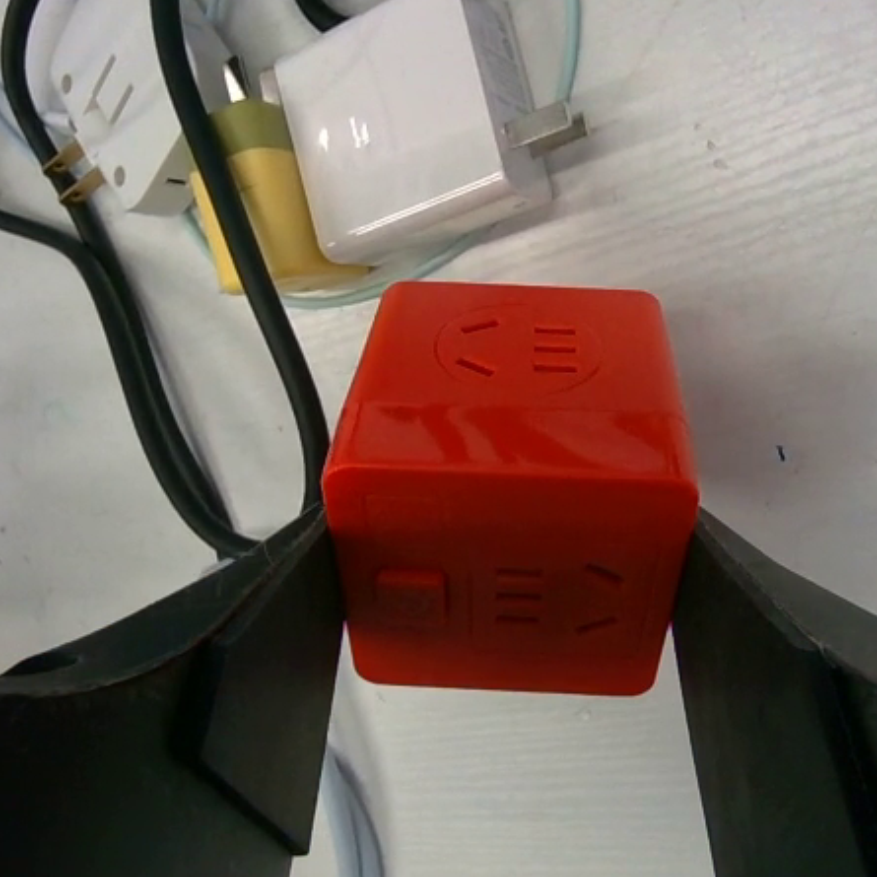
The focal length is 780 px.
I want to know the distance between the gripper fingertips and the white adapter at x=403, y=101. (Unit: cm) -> approx 10.2 cm
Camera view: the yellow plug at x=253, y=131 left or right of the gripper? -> The answer is left.
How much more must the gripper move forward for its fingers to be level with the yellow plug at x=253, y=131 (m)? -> Around 0.094 m to go.
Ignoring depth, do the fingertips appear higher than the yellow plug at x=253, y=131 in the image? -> No.
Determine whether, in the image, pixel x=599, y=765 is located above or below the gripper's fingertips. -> Pixel x=599, y=765 appears below the gripper's fingertips in the image.
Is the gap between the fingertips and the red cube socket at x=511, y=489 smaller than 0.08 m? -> yes
